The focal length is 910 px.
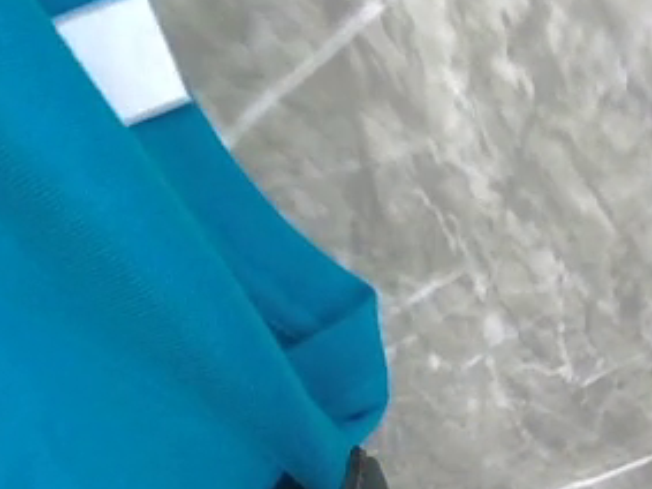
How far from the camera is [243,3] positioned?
0.736 feet

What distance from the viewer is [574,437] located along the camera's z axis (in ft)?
0.851

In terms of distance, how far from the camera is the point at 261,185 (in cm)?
23.1

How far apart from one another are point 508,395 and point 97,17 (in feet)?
0.473

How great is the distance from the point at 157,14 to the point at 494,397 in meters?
0.133

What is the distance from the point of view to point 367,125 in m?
0.235

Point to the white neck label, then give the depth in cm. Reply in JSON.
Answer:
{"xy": [120, 56], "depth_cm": 21.6}

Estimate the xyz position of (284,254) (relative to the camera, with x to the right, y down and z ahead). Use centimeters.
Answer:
(-1.0, 0.3, 22.6)

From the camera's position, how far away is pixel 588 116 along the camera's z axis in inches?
9.73

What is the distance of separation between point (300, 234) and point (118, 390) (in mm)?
64

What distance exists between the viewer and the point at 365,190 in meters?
0.237

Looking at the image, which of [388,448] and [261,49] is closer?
[261,49]

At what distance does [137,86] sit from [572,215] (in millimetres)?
119

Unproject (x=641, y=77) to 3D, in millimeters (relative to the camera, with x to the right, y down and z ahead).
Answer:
(86, -45, 249)

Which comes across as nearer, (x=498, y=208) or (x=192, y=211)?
(x=192, y=211)

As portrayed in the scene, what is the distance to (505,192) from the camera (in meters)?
0.245

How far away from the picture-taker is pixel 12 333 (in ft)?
0.612
